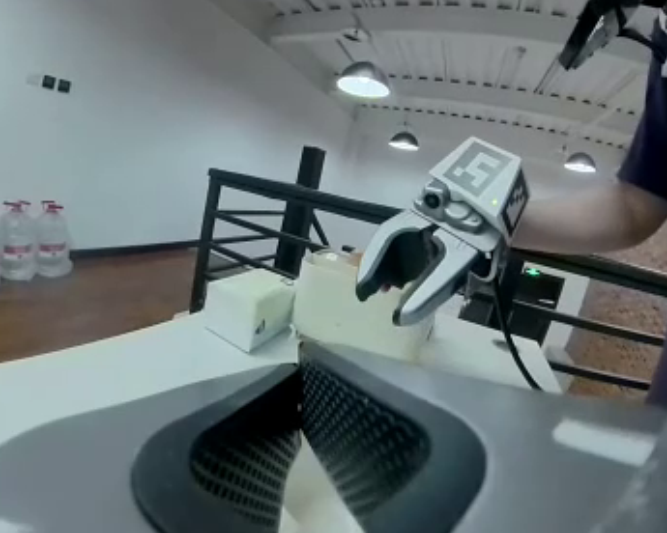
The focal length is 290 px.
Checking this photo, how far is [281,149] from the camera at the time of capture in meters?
3.349

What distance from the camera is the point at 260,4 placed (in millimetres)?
2176

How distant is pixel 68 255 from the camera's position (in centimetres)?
167.8

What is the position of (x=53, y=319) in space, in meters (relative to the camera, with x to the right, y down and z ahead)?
(-1.467, 0.363, 1.169)

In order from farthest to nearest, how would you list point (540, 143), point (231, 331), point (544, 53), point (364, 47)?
point (540, 143) > point (364, 47) > point (544, 53) > point (231, 331)

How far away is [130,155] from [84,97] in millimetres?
583

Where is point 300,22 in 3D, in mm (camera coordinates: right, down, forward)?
(-258, -2427, 2283)

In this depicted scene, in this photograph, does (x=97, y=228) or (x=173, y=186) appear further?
(x=173, y=186)

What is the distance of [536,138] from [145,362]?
525.1 cm

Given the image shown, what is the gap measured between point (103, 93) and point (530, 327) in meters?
4.292

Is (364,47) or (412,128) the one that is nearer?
(364,47)

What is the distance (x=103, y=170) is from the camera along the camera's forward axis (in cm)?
171.5

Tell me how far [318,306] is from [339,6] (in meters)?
2.995

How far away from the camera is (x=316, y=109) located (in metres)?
3.674

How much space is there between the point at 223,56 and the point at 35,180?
1.982 metres

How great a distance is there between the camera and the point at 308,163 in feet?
7.028

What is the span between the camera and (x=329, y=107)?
3.923m

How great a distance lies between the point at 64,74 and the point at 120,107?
490 mm

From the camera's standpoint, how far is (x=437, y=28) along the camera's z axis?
187.9cm

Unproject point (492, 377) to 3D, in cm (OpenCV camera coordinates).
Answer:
(26.6, 19.2, 47.4)

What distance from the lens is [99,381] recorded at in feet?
0.808

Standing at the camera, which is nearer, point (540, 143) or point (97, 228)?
point (97, 228)

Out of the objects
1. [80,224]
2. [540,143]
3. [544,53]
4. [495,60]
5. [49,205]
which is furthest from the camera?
[540,143]
